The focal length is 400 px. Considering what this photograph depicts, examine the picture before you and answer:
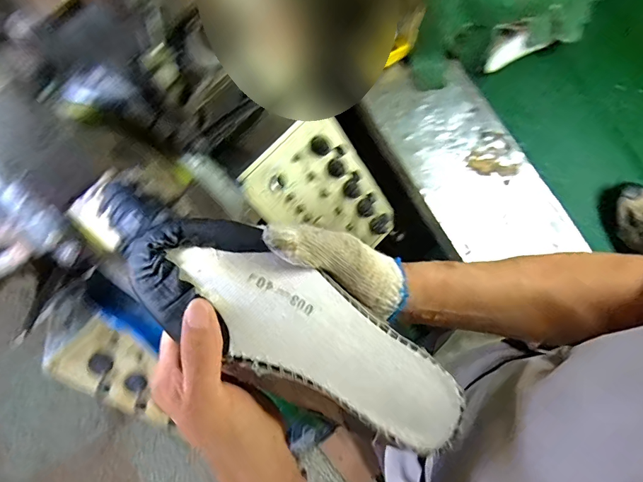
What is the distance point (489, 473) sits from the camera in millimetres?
294

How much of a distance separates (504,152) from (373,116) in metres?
0.286

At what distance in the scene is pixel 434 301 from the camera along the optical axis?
0.337 meters

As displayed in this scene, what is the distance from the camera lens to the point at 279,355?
270 millimetres

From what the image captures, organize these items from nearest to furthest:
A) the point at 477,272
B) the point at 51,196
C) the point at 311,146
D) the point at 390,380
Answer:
the point at 51,196 → the point at 390,380 → the point at 477,272 → the point at 311,146

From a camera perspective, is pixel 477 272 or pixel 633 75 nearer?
pixel 477 272

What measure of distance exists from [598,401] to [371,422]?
0.144m

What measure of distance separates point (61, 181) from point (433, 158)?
0.721m

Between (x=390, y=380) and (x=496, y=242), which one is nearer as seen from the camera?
(x=390, y=380)

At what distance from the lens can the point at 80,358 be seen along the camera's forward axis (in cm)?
66.3

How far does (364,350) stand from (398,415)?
0.051 meters

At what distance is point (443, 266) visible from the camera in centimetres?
34.2

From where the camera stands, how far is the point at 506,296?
33.2cm

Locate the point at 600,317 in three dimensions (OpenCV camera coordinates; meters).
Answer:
(0.237, 0.065, 0.338)

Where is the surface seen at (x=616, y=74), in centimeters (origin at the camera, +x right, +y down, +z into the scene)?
(67.1, -37.9, 90.5)

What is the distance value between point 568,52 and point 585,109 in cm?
13.0

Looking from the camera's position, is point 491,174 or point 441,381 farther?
point 491,174

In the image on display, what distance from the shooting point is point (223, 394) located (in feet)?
0.818

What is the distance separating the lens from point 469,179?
82.9 centimetres

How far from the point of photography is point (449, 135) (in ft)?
2.751

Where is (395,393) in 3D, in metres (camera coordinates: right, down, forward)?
(0.053, 0.110, 0.288)

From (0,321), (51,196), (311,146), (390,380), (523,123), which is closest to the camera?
(51,196)

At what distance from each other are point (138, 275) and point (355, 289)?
0.154 meters
